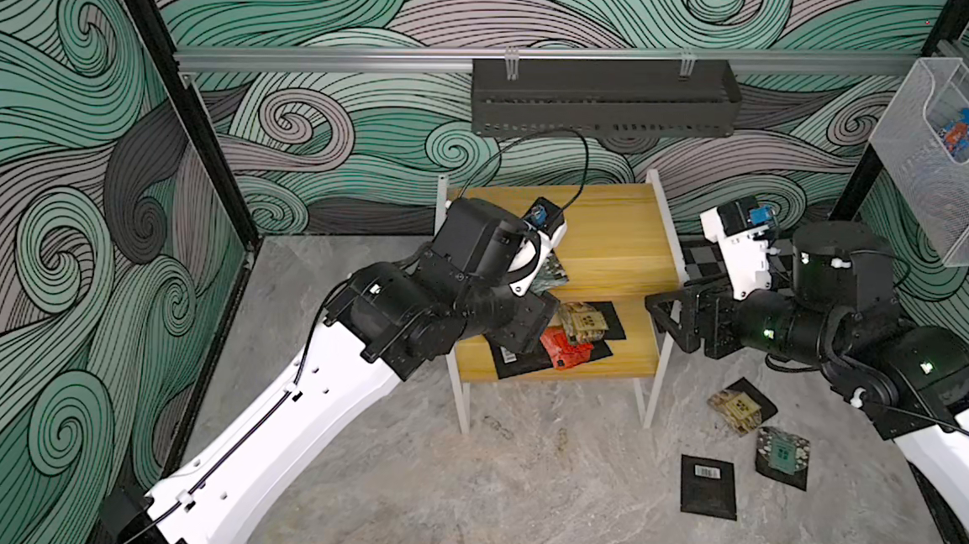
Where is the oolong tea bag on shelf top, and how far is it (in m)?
(736, 410), 0.976 m
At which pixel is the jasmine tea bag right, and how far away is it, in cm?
(783, 457), 92.9 cm
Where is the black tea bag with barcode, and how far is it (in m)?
(708, 485), 0.905 m
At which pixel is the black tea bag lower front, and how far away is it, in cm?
(540, 358), 85.2 cm
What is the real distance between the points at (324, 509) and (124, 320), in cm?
40.0
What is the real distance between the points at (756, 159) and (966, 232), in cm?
41.6
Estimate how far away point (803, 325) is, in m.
0.522
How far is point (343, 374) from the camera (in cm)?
43.5
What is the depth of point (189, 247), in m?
1.063
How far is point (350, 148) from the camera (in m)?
1.128
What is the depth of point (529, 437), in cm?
95.8
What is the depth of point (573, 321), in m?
0.888
